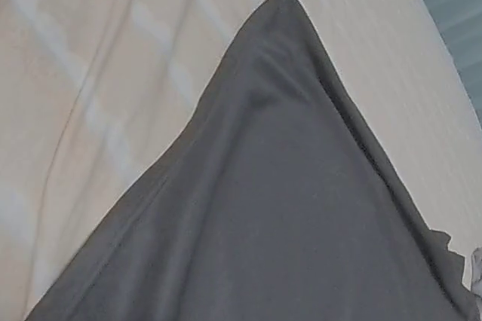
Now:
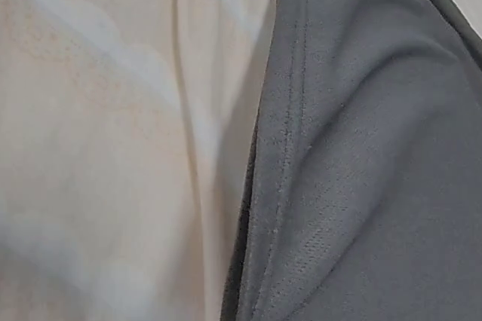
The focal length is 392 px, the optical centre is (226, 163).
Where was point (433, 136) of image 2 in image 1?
[301, 298]
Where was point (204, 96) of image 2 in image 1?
[54, 241]
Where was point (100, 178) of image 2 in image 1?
out of view
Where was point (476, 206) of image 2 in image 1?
out of view
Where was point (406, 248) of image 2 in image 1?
out of view
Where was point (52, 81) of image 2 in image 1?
out of view
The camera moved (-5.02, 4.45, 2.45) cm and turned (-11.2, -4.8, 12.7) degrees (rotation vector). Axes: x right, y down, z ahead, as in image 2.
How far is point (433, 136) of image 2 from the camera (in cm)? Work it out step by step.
Match in image 1: (301, 298)
Lens distortion: too large to triangulate
Depth ≈ 24.4 cm
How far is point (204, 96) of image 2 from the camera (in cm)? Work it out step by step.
Match in image 1: (54, 241)
Lens distortion: too large to triangulate
Depth ≈ 15.9 cm
